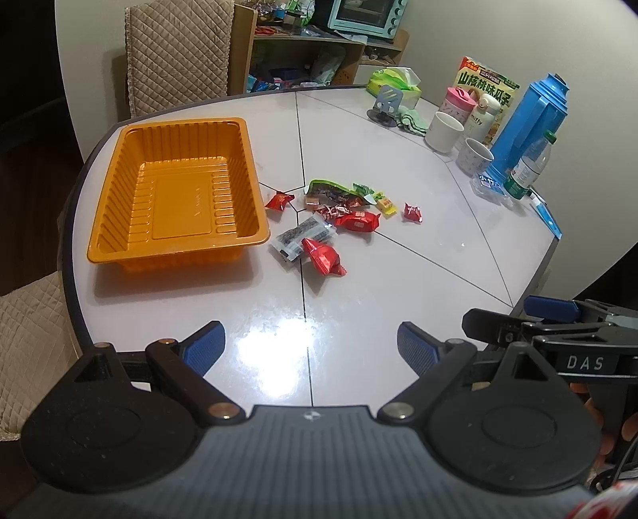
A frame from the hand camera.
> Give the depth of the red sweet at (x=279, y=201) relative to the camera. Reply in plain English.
Seen from the camera, the red sweet at (x=279, y=201) lies at a depth of 17.0 inches.
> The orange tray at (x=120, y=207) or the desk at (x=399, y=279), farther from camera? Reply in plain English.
Of the orange tray at (x=120, y=207) and the desk at (x=399, y=279), the one farther from the camera is the desk.
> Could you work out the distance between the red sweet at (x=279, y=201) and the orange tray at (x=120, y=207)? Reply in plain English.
In the real scene, the red sweet at (x=279, y=201) and the orange tray at (x=120, y=207) are separated by 9.2 inches, point to point.
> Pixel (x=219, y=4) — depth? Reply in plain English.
Relative to the camera, pixel (x=219, y=4) sits at a depth of 31.9 inches.
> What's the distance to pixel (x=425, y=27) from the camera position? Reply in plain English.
Pixel (x=425, y=27) is at a depth of 43.7 inches.
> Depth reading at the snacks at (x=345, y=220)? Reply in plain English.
The snacks at (x=345, y=220) appears at a camera distance of 17.1 inches.
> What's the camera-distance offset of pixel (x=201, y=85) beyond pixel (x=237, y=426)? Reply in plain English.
Relative to pixel (x=237, y=426), pixel (x=201, y=85) is further back by 39.1 inches.
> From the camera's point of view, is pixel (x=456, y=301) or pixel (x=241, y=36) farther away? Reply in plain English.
From the camera's viewpoint, the farther of pixel (x=241, y=36) and pixel (x=456, y=301) is pixel (x=241, y=36).
